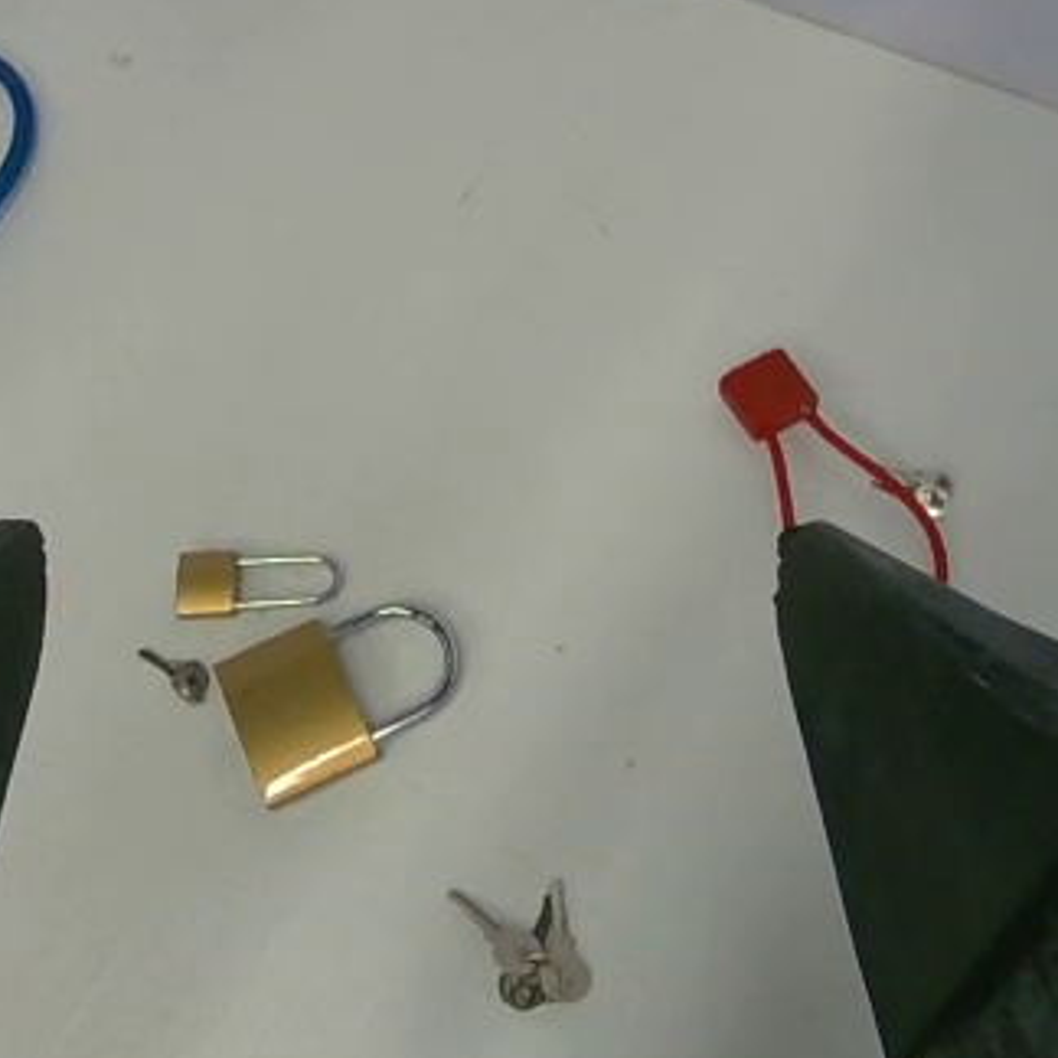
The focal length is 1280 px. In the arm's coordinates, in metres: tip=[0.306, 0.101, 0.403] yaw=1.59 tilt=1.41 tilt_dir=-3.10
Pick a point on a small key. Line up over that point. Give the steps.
Small key: pixel (191, 677)
Where the gripper would land: (552, 966)
Offset right in the picture ≈ -0.152 m
Offset up in the picture ≈ 0.118 m
Picture right, in the arm's axes = (cos(yaw), sin(yaw)) = (cos(1.59), sin(1.59)) = (-0.019, 1.000)
Picture up, in the arm's axes = (-sin(yaw), cos(yaw)) = (-1.000, -0.019)
Move = offset right * picture right + offset up * picture up = -0.152 * (-0.019, 1.000) + 0.118 * (-1.000, -0.019) = (-0.115, -0.154) m
Target = tip + move = (0.306, 0.101) + (-0.115, -0.154) = (0.191, -0.053) m
Distance to move = sqrt((-0.115)^2 + (-0.154)^2) = 0.192 m
Lined up already (within 0.02 m)? 0.192 >= 0.02, so no
